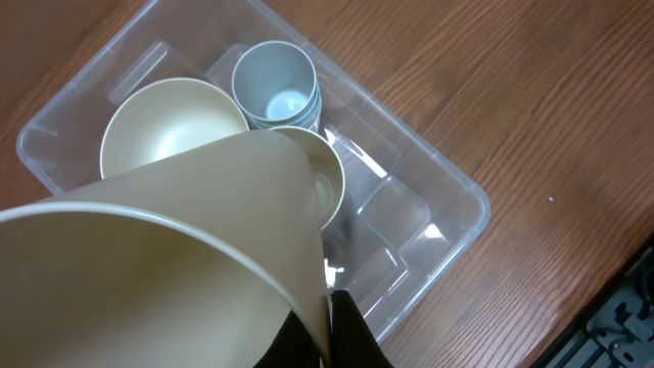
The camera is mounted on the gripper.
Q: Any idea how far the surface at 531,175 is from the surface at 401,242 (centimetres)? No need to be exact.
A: 19cm
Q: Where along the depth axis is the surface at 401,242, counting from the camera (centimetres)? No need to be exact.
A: 42cm
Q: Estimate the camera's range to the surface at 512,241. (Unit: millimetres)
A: 409mm
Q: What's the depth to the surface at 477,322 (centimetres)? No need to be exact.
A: 40cm
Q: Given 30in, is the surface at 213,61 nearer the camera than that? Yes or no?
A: yes
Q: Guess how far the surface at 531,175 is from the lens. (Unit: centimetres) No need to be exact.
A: 42cm
